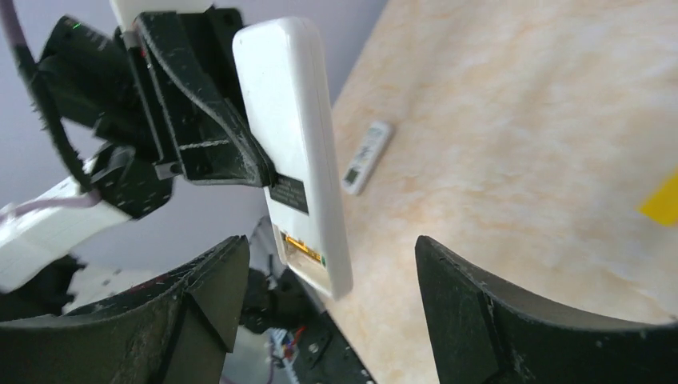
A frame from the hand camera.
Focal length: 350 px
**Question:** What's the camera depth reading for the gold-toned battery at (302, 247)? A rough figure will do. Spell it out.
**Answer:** Eighteen centimetres

